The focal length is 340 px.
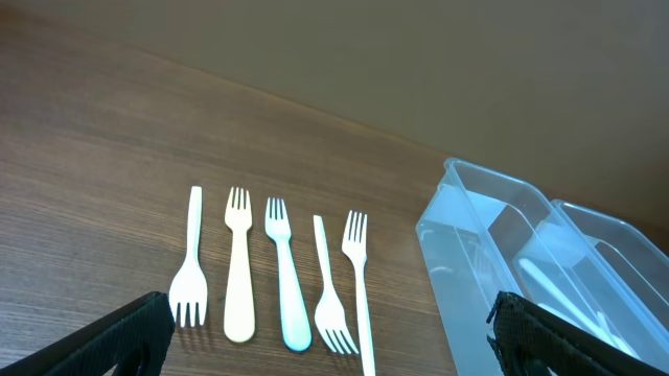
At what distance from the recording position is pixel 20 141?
31.1cm

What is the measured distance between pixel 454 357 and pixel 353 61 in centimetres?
44.4

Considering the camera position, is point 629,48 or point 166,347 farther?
point 629,48

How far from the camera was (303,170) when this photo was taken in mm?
439

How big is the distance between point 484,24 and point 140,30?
1.737ft

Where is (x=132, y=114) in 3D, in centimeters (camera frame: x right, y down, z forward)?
(-24.4, -8.9, 40.3)

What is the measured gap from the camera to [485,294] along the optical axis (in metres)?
0.27

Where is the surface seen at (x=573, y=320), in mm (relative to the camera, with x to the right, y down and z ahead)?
(232, 128, 328)

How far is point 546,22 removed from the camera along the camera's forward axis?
0.51 meters

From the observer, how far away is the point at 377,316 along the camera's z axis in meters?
0.30

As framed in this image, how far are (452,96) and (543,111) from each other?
0.17m

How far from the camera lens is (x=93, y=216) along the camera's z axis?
278mm

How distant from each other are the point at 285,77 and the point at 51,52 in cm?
31.6

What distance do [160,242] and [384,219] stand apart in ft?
0.81

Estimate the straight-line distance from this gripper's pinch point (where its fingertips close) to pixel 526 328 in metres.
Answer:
0.05

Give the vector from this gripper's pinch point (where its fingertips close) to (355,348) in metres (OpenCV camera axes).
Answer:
(0.017, 0.092, 0.171)

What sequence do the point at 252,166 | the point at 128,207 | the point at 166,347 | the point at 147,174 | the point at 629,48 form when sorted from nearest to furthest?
the point at 166,347, the point at 128,207, the point at 147,174, the point at 252,166, the point at 629,48

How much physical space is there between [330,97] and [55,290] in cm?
46.4

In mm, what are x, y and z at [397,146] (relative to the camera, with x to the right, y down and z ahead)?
(109, -74, 598)

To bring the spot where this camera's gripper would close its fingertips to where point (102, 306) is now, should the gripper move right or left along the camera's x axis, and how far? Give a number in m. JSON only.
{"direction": "left", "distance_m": 0.157}

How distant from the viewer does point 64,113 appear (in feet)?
1.19

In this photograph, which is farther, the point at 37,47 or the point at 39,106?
the point at 37,47

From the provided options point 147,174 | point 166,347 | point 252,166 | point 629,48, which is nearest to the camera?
point 166,347

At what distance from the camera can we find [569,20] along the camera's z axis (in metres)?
0.51

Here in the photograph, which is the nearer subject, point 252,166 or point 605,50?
point 252,166

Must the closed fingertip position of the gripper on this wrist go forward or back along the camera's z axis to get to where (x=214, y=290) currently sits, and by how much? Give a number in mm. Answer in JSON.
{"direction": "forward", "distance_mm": 171}

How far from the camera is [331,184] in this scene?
1.431ft
